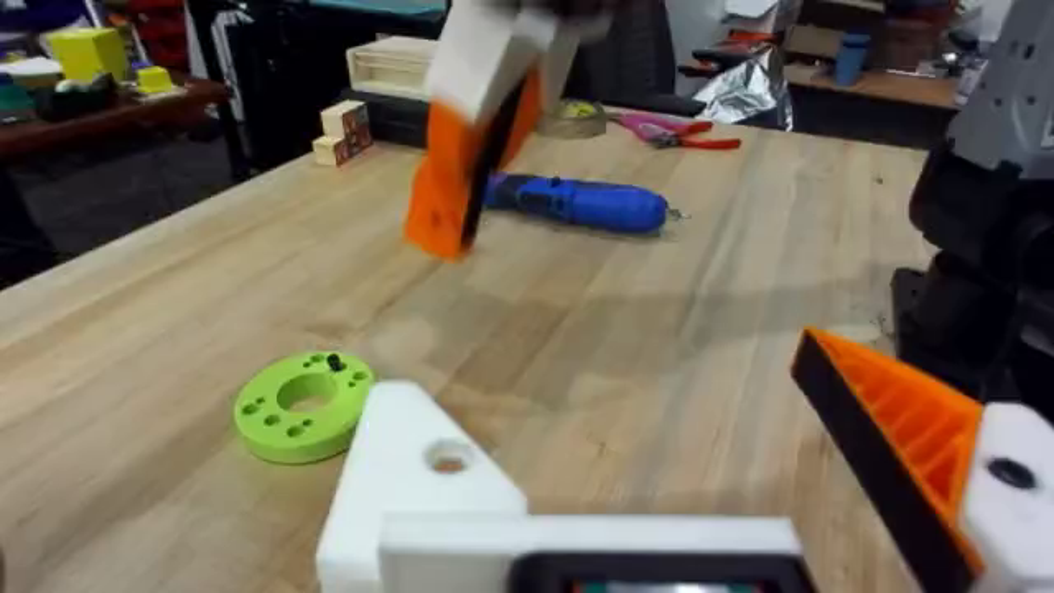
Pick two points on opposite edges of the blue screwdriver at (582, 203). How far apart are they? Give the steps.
Physical size ~ 4.3 cm
Edge pixels: (581, 224), (585, 181)
Apparent size = sqrt((585 - 581)**2 + (224 - 181)**2) = 43 px
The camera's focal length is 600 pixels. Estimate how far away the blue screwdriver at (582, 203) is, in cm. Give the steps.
Distance = focal length * physical size / apparent size = 600 * 4.3 / 43 = 60.0 cm
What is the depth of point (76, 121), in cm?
122.6
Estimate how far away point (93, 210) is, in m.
2.531
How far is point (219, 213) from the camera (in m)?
0.649
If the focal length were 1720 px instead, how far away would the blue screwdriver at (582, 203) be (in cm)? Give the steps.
Distance = focal length * physical size / apparent size = 1720 * 4.3 / 43 = 172.0 cm
